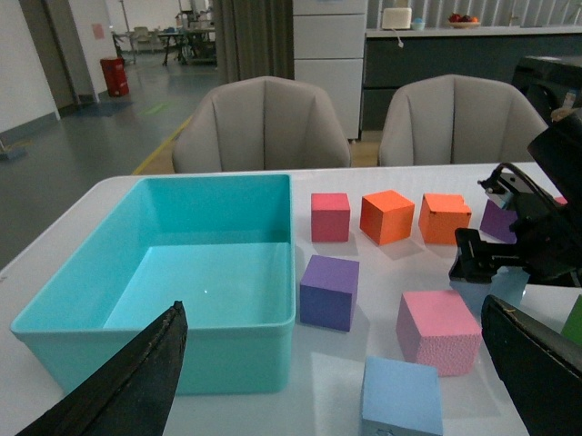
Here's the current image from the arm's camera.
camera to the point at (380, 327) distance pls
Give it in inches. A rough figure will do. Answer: 17 inches
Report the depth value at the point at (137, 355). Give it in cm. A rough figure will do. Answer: 8 centimetres
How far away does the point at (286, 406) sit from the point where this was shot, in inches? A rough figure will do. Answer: 13 inches
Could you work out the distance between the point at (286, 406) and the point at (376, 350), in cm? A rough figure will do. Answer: 12 centimetres
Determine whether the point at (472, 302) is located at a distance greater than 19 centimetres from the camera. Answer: yes
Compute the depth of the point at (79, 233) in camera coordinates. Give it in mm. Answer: 633 millimetres
